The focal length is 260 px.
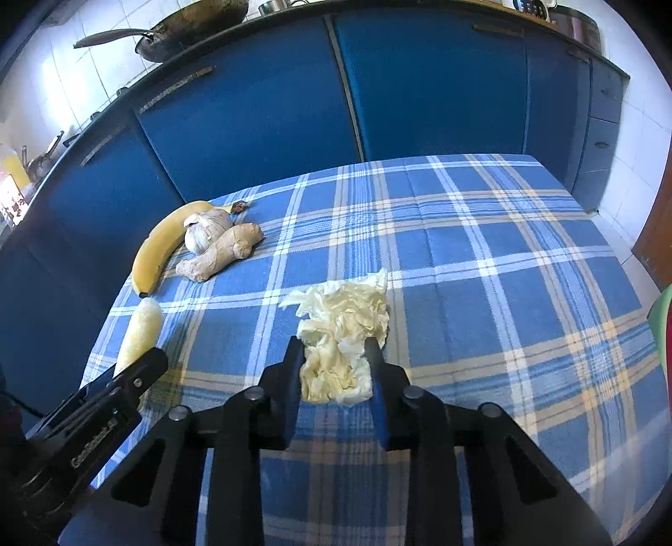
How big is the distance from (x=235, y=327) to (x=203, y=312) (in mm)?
41

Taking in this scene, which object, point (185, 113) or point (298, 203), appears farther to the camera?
point (185, 113)

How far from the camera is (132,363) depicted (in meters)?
0.12

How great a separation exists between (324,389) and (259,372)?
6.1cm

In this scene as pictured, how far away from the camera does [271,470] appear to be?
106 millimetres

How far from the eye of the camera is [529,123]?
437mm

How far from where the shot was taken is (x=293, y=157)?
45.1 cm

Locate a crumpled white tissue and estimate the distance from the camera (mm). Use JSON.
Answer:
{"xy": [345, 311], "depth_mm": 126}

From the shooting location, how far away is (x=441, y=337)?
5.26 inches

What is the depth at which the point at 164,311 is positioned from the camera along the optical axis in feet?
0.68

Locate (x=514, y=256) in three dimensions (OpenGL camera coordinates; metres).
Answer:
(0.128, 0.015, -0.151)

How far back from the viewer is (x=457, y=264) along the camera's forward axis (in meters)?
0.16

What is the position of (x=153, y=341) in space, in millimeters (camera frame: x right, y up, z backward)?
(-125, -44, -143)

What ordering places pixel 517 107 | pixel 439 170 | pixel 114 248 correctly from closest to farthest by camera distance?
pixel 439 170 → pixel 517 107 → pixel 114 248

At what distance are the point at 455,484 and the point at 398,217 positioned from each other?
0.19m

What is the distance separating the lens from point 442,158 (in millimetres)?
259

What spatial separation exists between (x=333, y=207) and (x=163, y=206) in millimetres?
431

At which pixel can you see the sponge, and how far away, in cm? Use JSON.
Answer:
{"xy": [141, 332], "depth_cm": 13.6}
